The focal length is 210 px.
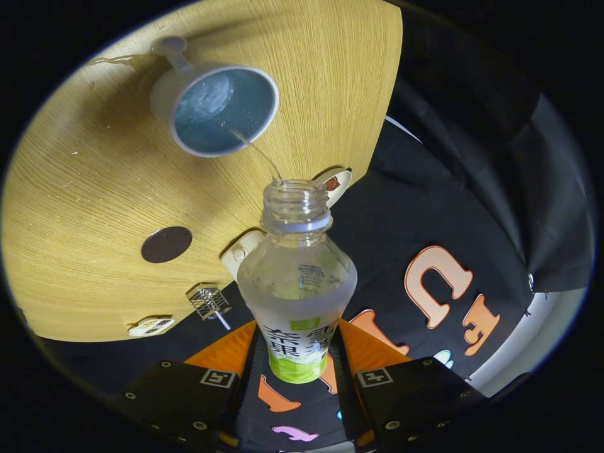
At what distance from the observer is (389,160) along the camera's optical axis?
83.8cm

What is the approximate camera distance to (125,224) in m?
0.204

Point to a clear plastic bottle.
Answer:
(296,276)

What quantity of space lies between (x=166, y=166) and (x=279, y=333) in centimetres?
23.0

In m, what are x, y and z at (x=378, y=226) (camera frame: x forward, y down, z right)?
(0.727, -0.003, 0.282)

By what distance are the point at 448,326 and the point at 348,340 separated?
806 millimetres

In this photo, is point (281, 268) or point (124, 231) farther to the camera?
point (124, 231)

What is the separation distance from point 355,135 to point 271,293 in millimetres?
489

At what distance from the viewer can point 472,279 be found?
2.059 feet

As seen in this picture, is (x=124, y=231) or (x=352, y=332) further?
(x=124, y=231)

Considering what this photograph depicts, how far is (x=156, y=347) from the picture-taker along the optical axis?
560 millimetres

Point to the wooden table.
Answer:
(99, 189)

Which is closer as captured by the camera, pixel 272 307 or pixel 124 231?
pixel 272 307

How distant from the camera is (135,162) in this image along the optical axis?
0.518ft

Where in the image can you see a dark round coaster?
[165, 244]

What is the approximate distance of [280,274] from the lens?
0.274 feet

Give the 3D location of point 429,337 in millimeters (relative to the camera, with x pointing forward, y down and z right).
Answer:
(551, 467, 481)

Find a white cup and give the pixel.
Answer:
[218, 110]

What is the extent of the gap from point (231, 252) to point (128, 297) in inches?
11.17

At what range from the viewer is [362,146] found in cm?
52.5

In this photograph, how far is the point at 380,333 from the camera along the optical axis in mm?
568
